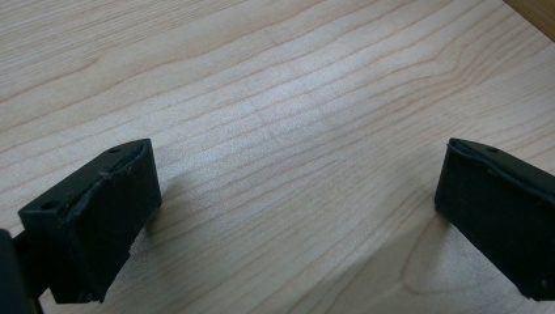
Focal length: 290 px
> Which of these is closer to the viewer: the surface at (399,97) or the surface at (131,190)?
The surface at (131,190)
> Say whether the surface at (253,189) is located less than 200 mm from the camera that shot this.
Yes
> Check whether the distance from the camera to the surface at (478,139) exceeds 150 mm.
No
